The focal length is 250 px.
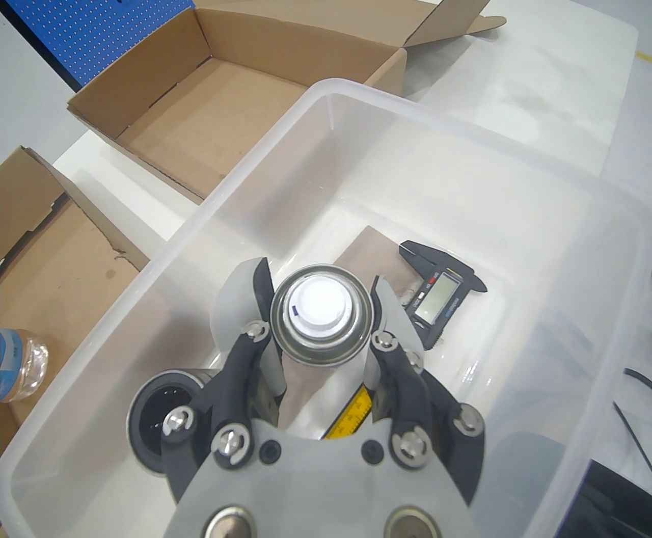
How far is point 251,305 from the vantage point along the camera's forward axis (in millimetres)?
110

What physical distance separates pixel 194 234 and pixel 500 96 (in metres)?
0.351

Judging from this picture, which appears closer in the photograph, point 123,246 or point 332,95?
point 332,95

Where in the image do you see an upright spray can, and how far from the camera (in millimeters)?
[319, 315], 105 millimeters

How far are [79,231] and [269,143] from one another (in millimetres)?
281

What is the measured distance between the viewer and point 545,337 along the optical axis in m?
0.171

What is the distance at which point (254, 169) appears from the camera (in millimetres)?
135

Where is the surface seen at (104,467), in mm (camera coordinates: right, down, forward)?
(-152, 131, 154)

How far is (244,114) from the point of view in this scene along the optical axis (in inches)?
11.62

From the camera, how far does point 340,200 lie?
23.6 cm

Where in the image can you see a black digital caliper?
(439, 300)

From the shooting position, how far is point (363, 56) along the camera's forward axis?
0.748 ft

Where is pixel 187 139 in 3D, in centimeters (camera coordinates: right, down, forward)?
(-16.7, -17.4, 29.5)

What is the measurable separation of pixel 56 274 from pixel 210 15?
374 millimetres

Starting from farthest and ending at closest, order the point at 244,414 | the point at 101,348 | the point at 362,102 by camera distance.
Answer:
the point at 362,102
the point at 101,348
the point at 244,414

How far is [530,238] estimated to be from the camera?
0.152 m

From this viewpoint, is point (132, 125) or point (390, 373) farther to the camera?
point (132, 125)

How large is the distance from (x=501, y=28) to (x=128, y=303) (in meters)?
0.535

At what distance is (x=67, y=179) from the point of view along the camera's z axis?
11.40 inches
